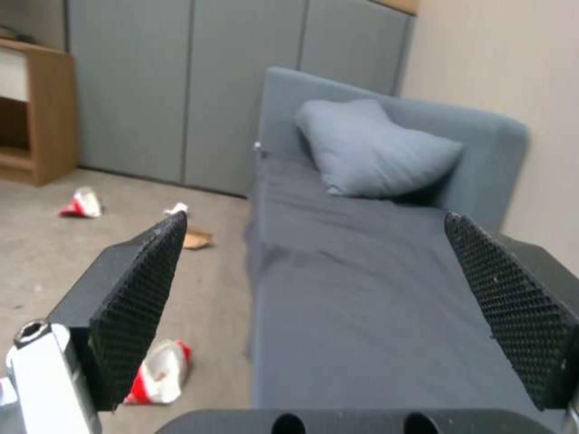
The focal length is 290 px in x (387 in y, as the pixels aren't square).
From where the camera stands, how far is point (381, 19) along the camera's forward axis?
145.0cm

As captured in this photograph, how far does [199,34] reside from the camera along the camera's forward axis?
55.99 inches

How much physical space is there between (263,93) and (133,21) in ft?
2.184

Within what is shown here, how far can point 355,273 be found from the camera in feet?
1.373

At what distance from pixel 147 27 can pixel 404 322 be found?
1.548 m

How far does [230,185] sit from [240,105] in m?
0.340

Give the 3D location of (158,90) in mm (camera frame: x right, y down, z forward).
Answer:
(-678, -491, 1483)

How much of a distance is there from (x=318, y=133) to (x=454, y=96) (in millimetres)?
563

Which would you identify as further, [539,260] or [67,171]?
[67,171]

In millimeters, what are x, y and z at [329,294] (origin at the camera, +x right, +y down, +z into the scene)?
(46, 69, 358)

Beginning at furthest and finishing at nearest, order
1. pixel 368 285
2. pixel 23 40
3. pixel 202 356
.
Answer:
1. pixel 23 40
2. pixel 202 356
3. pixel 368 285

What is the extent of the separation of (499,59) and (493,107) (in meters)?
0.120

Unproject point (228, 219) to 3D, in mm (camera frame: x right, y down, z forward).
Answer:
(-298, 3, 1406)

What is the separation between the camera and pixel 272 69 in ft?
4.609

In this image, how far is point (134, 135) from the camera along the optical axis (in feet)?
5.050

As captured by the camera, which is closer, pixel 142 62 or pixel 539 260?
pixel 539 260

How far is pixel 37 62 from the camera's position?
1174mm

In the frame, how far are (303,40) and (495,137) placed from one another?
961mm

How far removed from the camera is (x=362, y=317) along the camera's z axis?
1.105 ft

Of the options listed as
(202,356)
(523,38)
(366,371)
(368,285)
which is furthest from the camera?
(523,38)

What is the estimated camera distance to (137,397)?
0.554 meters

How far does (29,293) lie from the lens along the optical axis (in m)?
0.738

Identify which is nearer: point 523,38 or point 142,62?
point 523,38
